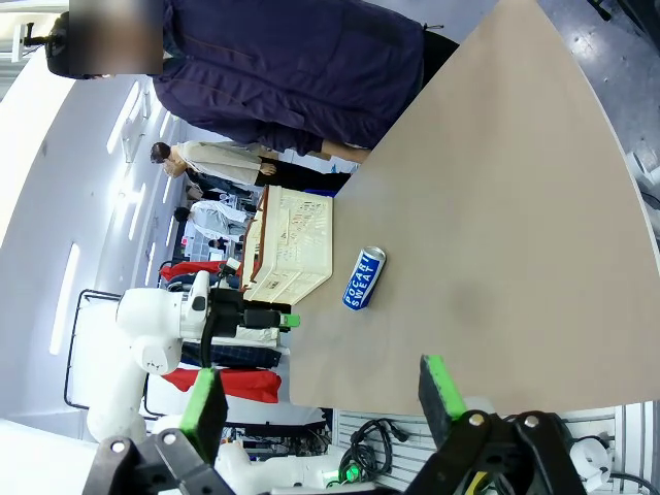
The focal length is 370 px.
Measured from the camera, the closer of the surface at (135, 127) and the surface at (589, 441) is the surface at (589, 441).
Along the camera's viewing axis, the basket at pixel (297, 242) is 101 centimetres out.
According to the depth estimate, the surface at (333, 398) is 89 centimetres from the camera.
